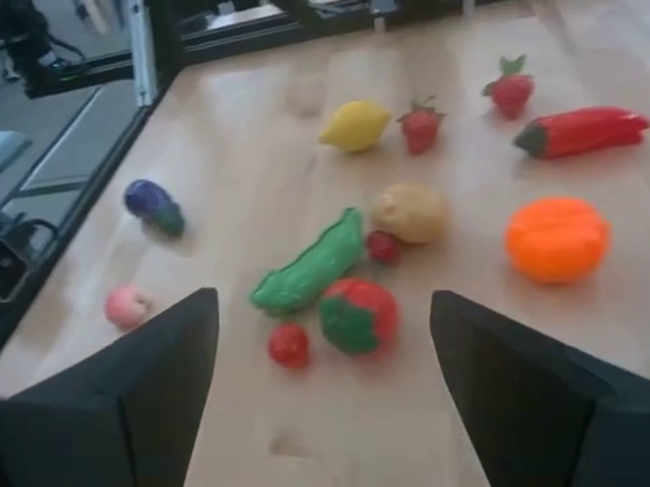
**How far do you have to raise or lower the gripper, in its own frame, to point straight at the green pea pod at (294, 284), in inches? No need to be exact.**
It's 3 inches down.

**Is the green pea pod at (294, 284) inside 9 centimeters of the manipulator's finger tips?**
No.

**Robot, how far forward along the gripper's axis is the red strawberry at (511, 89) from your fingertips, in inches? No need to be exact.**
12 inches forward.

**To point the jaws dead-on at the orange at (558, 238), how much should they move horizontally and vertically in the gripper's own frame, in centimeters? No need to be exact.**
Move 14 centimeters right and 3 centimeters down.

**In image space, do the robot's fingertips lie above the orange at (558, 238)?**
No.

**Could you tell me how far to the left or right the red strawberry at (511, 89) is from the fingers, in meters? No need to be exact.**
Approximately 0.18 meters right.

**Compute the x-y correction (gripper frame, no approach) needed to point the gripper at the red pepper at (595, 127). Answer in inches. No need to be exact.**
It's 8 inches right and 1 inch up.

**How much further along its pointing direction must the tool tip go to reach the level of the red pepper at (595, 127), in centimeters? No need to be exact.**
23 centimeters in the pointing direction.

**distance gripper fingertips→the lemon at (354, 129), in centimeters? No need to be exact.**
My estimate: 30 centimeters.

